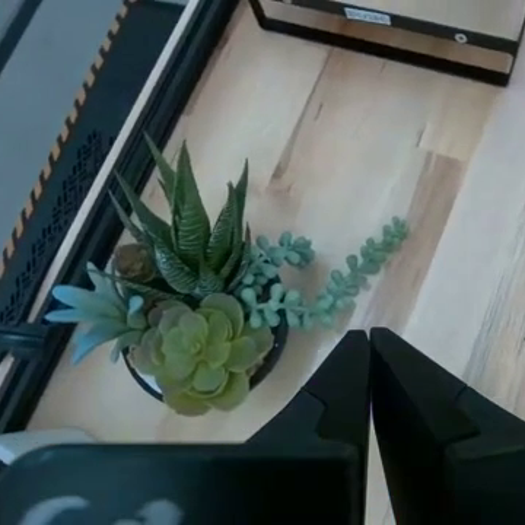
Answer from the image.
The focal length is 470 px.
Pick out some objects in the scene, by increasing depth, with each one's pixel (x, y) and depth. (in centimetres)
green succulent plant: [196, 258], 24.2 cm
green succulent plant: [201, 359], 24.9 cm
green succulent plant: [110, 315], 25.3 cm
green succulent plant: [266, 304], 26.3 cm

